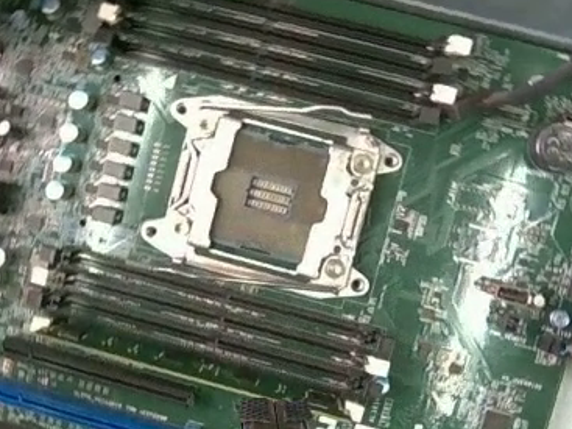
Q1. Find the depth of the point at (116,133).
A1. Looks like 10.7 in.

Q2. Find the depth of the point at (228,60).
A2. Looks like 10.7 in.

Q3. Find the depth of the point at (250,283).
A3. Looks like 10.7 in.

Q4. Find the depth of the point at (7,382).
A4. Looks like 10.8 in.

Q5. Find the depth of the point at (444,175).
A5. Looks like 10.8 in.

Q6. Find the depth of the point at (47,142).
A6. Looks like 10.8 in.

